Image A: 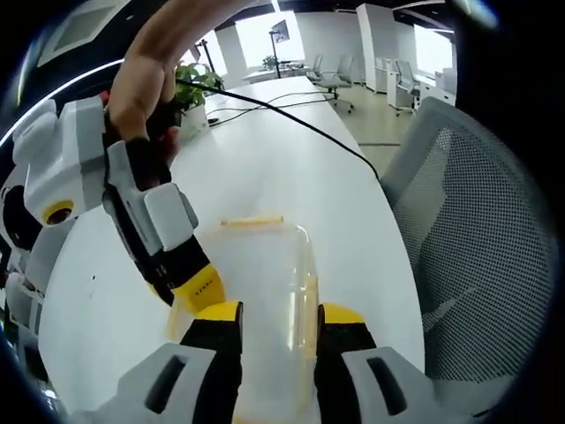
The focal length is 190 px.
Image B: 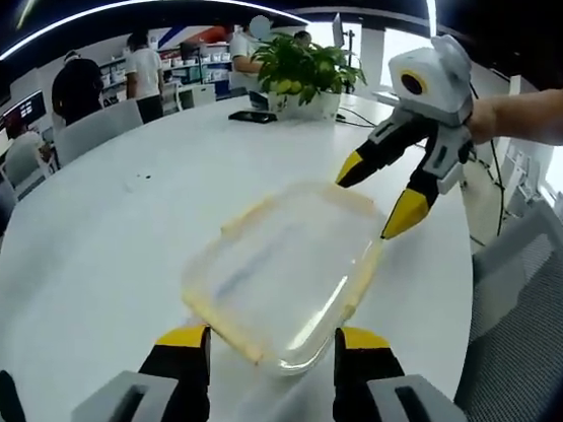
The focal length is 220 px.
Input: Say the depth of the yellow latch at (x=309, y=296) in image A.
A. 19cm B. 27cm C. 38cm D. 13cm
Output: A
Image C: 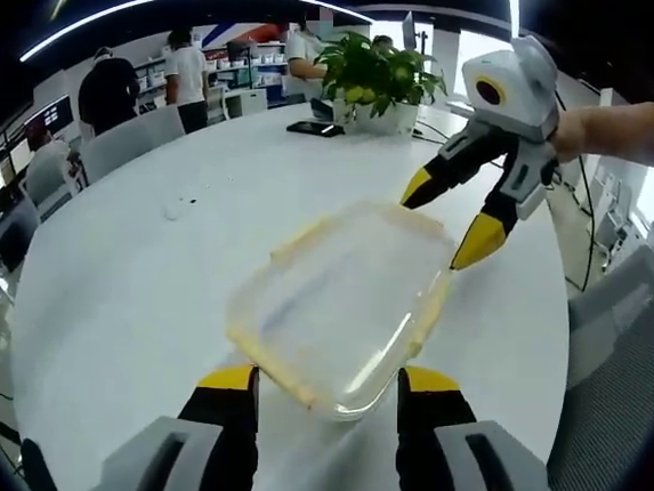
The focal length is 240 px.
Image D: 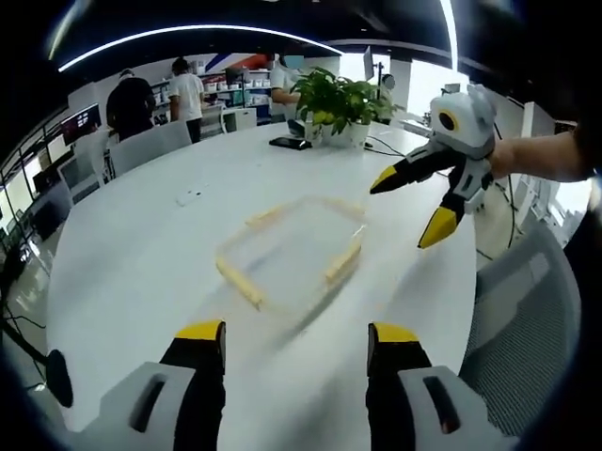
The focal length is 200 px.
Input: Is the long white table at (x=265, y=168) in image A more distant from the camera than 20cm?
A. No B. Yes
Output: B
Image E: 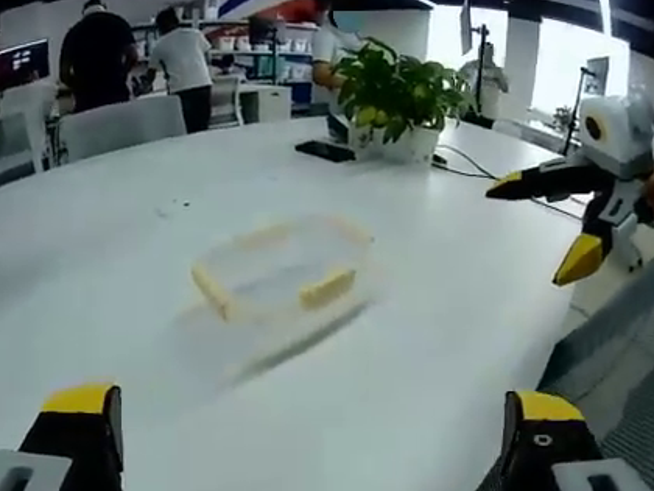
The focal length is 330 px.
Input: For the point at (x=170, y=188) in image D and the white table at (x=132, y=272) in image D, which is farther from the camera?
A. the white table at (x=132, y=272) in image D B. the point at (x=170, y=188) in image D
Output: B
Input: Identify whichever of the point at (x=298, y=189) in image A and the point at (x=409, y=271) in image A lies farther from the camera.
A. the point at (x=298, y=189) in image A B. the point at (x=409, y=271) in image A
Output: A
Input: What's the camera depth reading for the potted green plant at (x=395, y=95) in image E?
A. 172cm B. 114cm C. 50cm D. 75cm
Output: D
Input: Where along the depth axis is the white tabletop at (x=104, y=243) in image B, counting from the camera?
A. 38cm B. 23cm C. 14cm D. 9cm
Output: B
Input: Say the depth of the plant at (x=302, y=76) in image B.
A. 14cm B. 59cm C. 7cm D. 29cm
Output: B
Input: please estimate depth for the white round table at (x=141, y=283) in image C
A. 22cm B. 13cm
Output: A
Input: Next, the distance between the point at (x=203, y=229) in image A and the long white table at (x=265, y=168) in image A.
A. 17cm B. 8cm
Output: A
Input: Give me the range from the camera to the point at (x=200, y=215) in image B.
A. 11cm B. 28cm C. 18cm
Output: B
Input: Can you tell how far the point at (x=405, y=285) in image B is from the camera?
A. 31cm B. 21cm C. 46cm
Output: B
